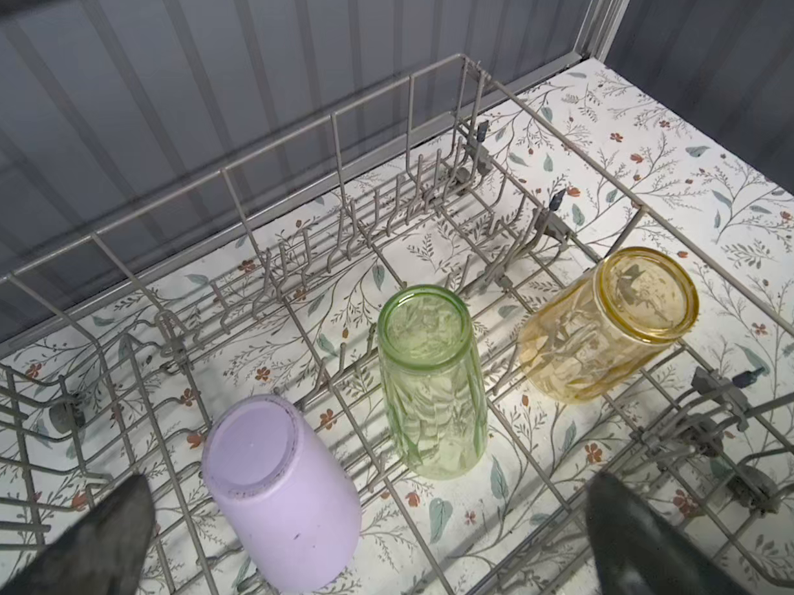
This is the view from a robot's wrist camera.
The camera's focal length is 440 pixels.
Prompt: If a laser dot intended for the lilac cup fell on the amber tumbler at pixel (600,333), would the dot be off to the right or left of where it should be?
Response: right

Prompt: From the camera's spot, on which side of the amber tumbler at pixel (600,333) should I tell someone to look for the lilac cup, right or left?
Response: left

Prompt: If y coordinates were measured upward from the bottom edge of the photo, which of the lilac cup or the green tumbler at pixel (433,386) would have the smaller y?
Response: the lilac cup

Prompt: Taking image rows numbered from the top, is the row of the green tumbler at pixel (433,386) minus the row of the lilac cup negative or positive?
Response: negative

